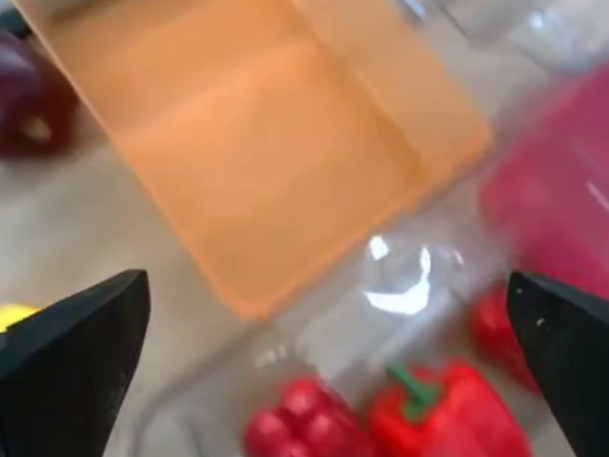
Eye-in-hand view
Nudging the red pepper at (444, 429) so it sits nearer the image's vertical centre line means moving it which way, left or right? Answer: left
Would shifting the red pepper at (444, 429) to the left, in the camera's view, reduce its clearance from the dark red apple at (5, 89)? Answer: yes
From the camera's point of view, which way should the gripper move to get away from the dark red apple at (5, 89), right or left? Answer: right
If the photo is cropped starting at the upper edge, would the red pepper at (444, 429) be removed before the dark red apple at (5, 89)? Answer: no
